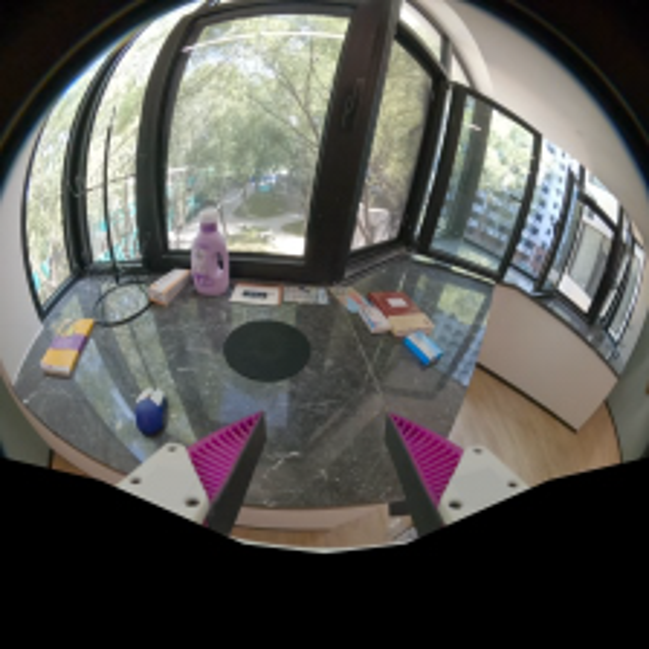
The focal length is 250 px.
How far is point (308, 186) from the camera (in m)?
0.738
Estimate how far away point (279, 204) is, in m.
0.764
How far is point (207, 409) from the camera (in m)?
0.452
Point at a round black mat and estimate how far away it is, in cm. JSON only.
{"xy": [265, 352], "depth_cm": 61.2}
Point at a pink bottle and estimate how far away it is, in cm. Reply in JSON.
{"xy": [210, 256], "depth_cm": 68.6}
